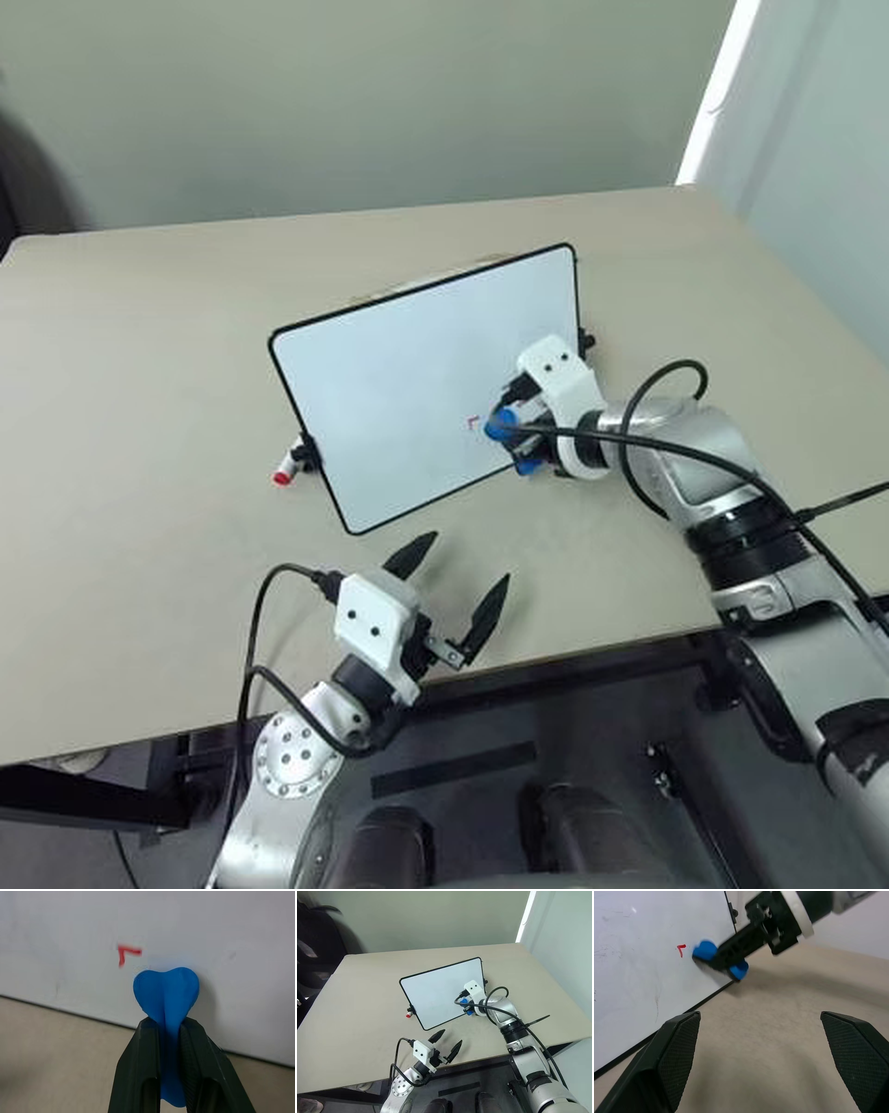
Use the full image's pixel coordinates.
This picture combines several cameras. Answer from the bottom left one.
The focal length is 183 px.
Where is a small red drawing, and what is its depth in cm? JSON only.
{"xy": [122, 950], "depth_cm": 10.4}
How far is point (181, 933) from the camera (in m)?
0.088
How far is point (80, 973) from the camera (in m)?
0.124
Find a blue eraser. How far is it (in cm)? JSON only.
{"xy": [167, 992], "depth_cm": 9.3}
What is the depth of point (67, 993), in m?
0.145
